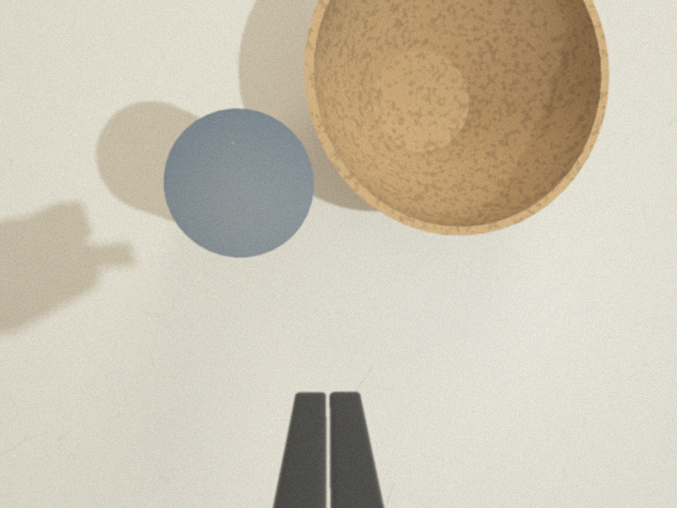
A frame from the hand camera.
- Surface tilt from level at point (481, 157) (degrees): 48°
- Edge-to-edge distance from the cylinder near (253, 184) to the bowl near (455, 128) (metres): 0.010 metres
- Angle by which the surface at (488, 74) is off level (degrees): 46°
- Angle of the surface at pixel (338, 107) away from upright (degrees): 36°
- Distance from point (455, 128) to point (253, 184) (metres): 0.131 metres
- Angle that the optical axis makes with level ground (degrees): 80°
